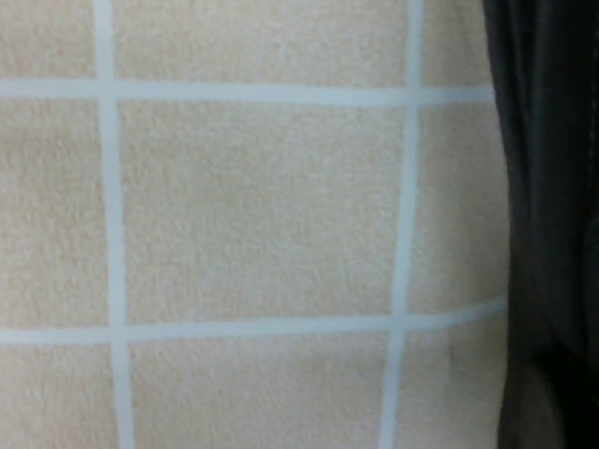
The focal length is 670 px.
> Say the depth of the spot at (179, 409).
11.9 centimeters.
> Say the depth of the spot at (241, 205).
11.1 centimeters.
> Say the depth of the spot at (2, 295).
10.8 centimeters.
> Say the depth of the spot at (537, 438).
9.1 centimeters.
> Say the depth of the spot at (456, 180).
11.4 centimeters.
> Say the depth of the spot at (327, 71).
10.7 centimeters.
